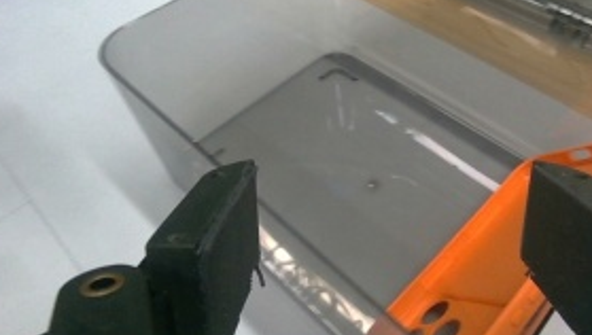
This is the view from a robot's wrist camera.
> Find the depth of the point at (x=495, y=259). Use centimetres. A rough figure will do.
23 centimeters
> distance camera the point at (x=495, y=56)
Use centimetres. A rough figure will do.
31 centimeters
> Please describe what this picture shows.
The picture shows two dark gripper fingers in front of a transparent plastic bin, with an orange plastic item with round holes at the lower right and a pale surface on the left.
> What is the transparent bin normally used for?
Storing or holding items
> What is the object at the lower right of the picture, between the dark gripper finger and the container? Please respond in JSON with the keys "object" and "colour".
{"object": "plastic item with round holes", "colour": "orange"}
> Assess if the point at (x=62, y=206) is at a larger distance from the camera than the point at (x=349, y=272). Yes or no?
yes
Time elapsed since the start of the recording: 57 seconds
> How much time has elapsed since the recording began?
A total of 57 seconds has elapsed since the recording began.
